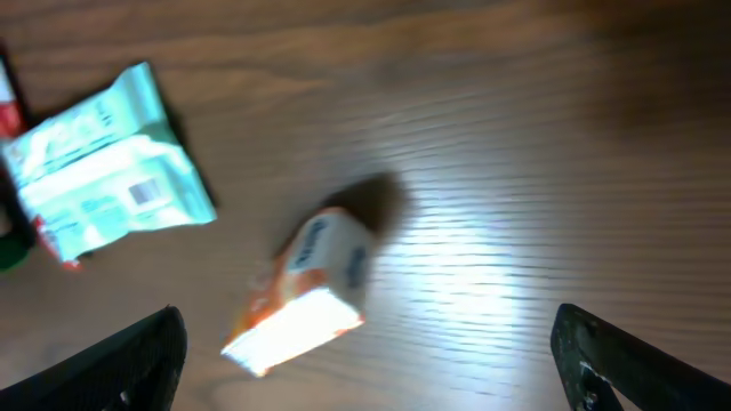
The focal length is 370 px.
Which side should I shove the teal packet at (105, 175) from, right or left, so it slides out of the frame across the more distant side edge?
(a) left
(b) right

(a) left

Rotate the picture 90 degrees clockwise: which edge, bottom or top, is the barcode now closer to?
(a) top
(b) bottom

(a) top

